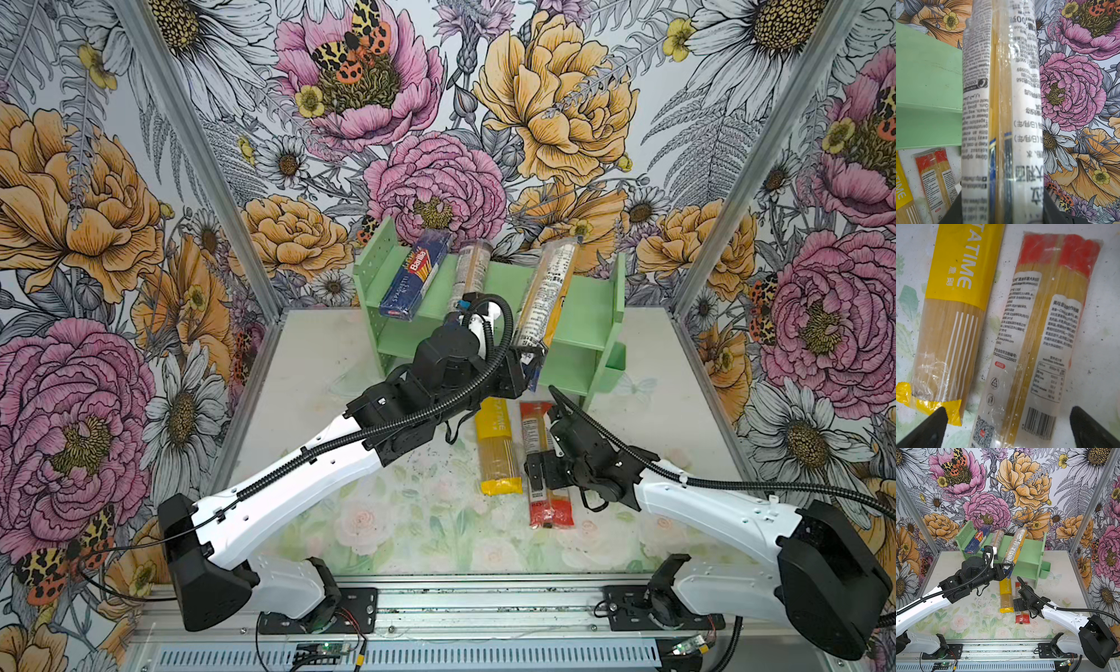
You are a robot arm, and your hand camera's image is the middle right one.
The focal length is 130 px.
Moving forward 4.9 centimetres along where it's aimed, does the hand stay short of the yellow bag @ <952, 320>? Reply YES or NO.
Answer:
YES
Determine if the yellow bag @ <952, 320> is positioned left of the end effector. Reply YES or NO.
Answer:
YES
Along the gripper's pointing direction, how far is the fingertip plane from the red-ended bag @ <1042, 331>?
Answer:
53 millimetres
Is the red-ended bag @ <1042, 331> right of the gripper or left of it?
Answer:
Right
